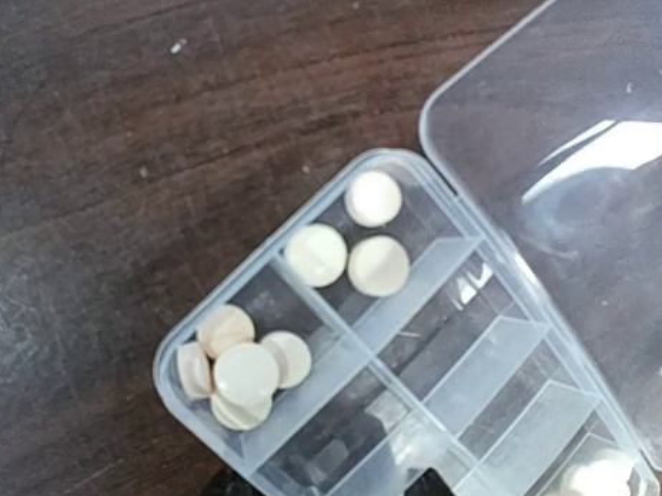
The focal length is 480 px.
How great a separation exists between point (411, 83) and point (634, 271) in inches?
3.38

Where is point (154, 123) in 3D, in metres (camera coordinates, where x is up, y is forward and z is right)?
(0.026, 0.093, -0.037)

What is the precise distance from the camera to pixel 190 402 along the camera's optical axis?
87mm

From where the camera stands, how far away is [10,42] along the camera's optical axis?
3.35 inches

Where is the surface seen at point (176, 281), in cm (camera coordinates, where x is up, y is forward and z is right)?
(-0.7, 9.4, -3.1)

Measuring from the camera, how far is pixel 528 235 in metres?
0.114

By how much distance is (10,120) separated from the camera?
85 mm

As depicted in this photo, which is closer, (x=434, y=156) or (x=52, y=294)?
(x=52, y=294)

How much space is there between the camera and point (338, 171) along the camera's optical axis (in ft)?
0.335

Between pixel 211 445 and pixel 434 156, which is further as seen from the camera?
pixel 434 156

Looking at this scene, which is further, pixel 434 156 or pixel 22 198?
pixel 434 156

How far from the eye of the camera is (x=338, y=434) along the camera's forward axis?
9.8cm

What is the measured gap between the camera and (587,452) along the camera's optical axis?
0.111 m

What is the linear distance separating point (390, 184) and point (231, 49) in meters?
0.045

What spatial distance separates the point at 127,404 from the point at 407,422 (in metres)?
0.060

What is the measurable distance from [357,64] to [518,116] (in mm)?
44

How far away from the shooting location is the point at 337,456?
3.85 inches

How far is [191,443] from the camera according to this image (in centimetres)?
9.4

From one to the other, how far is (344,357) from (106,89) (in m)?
0.075

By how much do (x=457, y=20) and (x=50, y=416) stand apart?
5.27 inches

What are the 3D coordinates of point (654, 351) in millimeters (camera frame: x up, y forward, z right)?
(-33, 126, 102)
